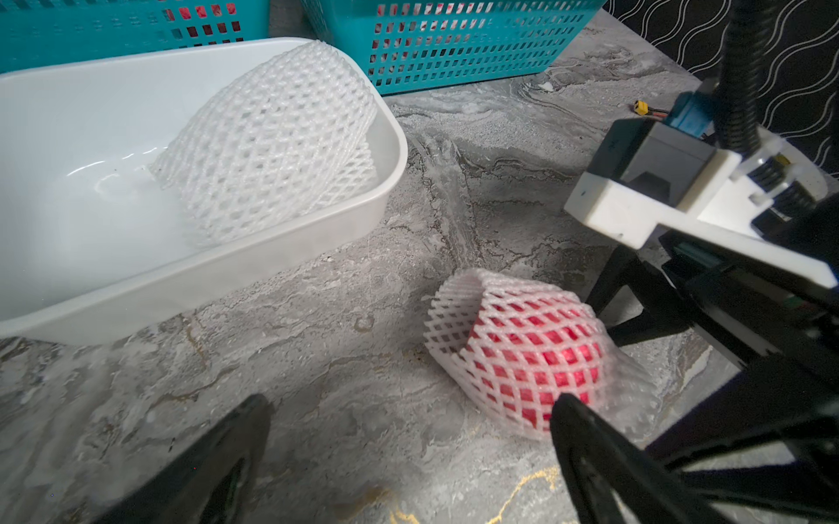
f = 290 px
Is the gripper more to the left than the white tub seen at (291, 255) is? No
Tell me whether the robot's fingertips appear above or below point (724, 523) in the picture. Above
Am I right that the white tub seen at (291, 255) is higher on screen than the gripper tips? Yes
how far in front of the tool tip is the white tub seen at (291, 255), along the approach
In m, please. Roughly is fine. 0.10
